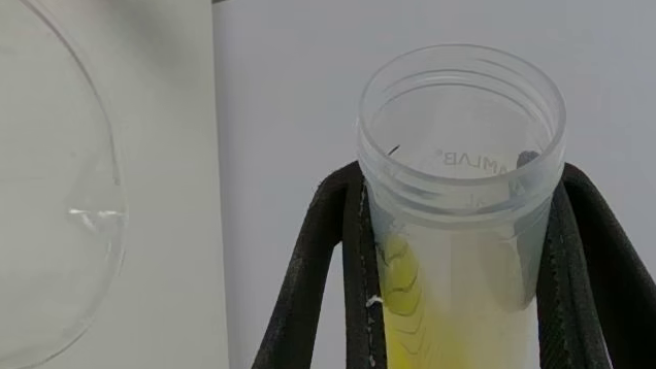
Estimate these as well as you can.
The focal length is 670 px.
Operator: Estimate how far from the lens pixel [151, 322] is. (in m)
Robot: Estimated at 0.339 m.
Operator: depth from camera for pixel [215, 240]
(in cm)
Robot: Depth: 41.2 cm.
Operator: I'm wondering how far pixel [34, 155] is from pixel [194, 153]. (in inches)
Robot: Best guess: 4.9 in.
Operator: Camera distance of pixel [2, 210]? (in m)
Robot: 0.269 m or so.
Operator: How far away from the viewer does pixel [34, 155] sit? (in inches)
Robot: Its depth is about 11.5 in.
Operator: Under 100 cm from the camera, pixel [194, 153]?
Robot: yes
